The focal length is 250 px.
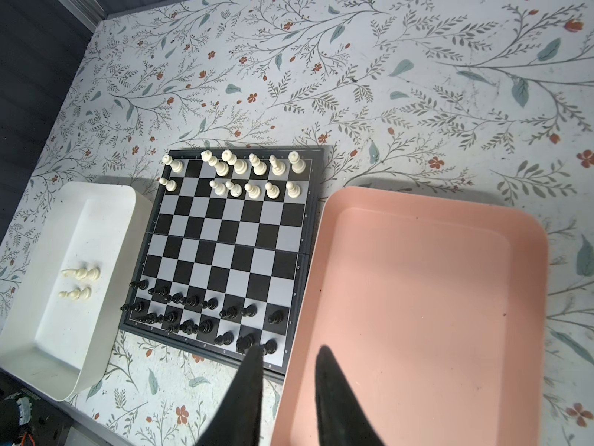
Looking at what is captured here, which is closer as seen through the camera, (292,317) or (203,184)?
(292,317)

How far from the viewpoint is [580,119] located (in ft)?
0.835

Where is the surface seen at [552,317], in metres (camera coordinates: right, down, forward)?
(0.222, 0.077, 0.225)

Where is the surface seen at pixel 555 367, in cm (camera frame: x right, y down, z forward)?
(21.5, 11.2, 21.7)

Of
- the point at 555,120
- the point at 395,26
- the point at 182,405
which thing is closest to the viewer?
the point at 555,120

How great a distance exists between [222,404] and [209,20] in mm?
593

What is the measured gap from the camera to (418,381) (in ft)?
0.781

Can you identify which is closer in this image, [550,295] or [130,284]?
[550,295]

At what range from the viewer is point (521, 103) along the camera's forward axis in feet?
0.897

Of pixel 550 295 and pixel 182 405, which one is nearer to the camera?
pixel 550 295

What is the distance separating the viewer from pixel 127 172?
0.431 m

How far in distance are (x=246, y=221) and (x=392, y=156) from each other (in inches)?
7.56

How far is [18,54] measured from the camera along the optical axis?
515mm

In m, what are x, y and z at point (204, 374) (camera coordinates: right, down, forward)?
(-0.112, 0.171, 0.301)

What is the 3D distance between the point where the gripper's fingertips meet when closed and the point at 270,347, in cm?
18.0

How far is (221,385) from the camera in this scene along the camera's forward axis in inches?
11.51

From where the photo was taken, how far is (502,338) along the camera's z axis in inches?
9.04

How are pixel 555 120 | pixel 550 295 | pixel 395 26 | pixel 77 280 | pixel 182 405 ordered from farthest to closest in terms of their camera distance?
pixel 77 280, pixel 395 26, pixel 182 405, pixel 555 120, pixel 550 295

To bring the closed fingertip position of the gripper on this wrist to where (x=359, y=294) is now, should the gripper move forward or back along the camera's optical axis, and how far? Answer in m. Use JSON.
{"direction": "forward", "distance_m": 0.176}

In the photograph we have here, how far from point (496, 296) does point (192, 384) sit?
34.0 cm

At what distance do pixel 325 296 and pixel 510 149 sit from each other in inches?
9.58

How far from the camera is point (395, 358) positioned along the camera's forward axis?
24.7cm

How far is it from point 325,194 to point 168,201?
0.748 ft

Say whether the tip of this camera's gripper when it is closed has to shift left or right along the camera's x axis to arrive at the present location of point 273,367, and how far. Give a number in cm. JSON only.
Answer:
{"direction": "left", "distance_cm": 2.1}

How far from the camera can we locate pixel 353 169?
31.1cm

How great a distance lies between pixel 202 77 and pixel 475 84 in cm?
41.0

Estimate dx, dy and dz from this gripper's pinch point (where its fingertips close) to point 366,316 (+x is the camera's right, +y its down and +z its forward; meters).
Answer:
(0.075, 0.042, 0.168)
